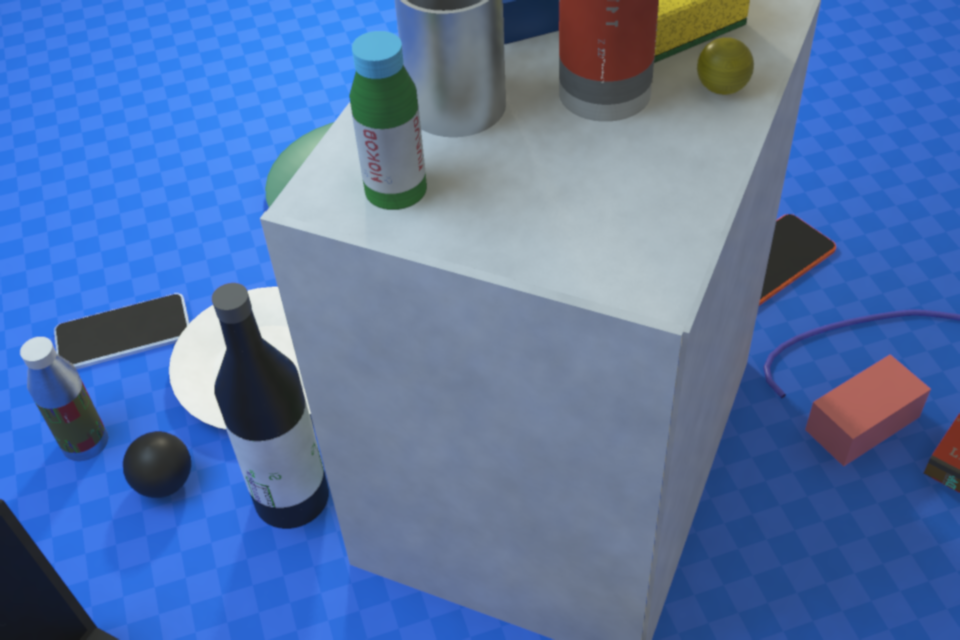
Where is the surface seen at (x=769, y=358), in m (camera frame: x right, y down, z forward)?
(0.312, 0.041, 1.253)

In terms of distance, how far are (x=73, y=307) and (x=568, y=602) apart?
70.7 cm

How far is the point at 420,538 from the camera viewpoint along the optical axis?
101.9 cm

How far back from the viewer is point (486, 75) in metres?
0.79

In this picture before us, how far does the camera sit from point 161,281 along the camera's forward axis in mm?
1379

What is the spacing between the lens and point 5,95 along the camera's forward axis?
1.63 metres

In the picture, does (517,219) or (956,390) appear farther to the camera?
(956,390)

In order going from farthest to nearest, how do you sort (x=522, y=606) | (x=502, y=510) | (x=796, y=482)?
(x=796, y=482) → (x=522, y=606) → (x=502, y=510)

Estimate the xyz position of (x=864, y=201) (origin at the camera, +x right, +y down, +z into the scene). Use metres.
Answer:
(0.468, -0.144, 1.414)

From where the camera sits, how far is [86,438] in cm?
119.2

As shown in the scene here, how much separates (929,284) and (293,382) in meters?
0.74

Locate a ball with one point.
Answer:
[725,66]

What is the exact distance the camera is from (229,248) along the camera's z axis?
1.41 metres

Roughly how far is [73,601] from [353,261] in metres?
0.49

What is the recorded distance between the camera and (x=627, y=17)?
2.484 ft

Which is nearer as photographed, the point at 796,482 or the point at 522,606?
the point at 522,606

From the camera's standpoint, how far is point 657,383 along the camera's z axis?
0.73 metres

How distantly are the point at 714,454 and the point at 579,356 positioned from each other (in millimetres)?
475
